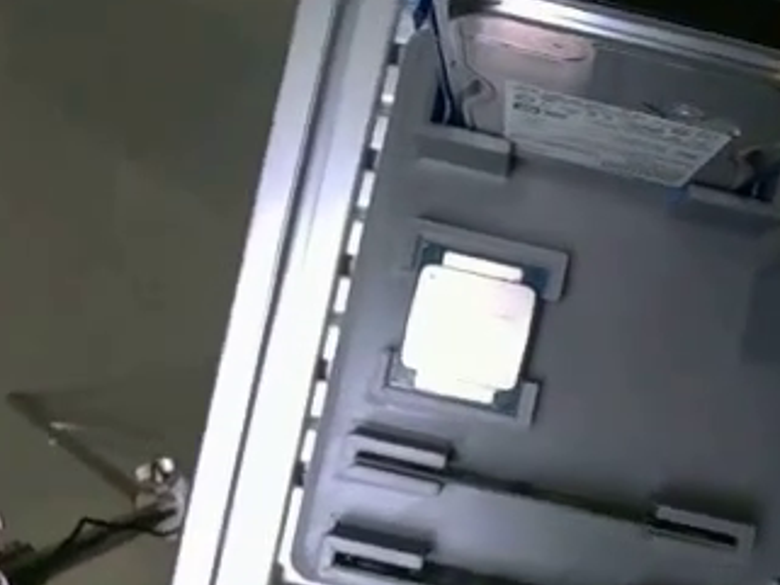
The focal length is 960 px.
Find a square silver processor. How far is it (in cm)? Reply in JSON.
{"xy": [475, 307], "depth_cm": 33.3}
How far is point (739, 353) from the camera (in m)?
0.35
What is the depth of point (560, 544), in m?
0.35
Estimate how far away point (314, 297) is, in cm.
35.5
